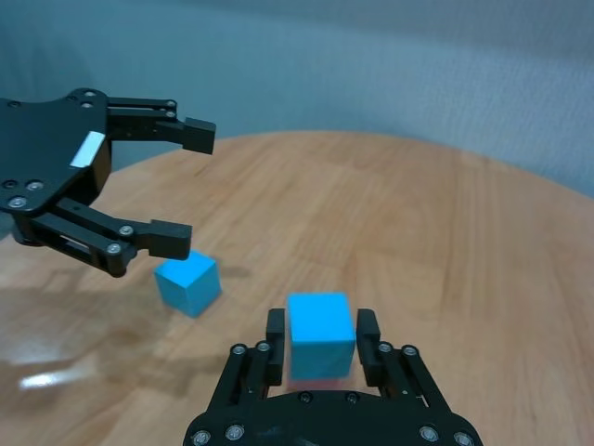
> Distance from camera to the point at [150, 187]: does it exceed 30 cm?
Yes
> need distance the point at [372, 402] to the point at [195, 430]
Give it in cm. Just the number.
5.2
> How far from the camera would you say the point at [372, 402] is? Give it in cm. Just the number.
10.9
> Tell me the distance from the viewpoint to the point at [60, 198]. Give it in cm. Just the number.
15.4
